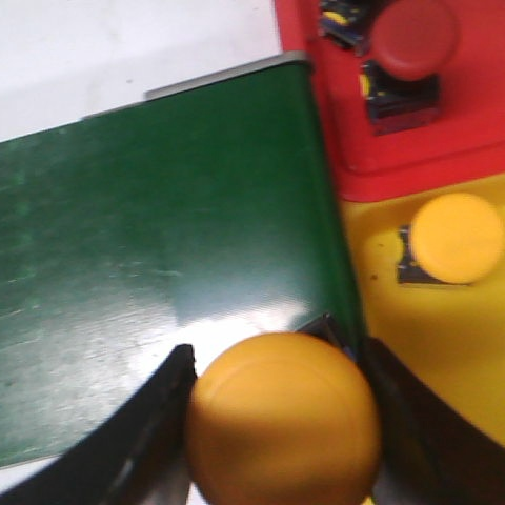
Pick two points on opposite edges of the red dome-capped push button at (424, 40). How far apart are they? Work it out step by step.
Actual size: about 3.8 cm
Edges: (370, 40), (458, 40)
Size in pixels = 458 - 370 = 88 px
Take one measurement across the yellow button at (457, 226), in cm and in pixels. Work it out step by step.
Actual size: about 3.7 cm
Edges: (457, 193), (457, 283)
Size in pixels = 283 - 193 = 90 px
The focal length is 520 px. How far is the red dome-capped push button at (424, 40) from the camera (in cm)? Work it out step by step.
Distance = focal length * actual size / size in pixels = 520 * 3.8 / 88 = 22.5 cm
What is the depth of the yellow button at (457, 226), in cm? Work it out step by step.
Distance = focal length * actual size / size in pixels = 520 * 3.7 / 90 = 21.4 cm
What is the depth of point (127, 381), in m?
0.225
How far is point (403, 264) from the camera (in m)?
0.250
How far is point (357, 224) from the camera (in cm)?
27.6
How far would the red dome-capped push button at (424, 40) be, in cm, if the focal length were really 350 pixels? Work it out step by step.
Distance = focal length * actual size / size in pixels = 350 * 3.8 / 88 = 15.1 cm
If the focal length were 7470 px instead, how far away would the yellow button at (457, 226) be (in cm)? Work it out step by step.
Distance = focal length * actual size / size in pixels = 7470 * 3.7 / 90 = 307.1 cm
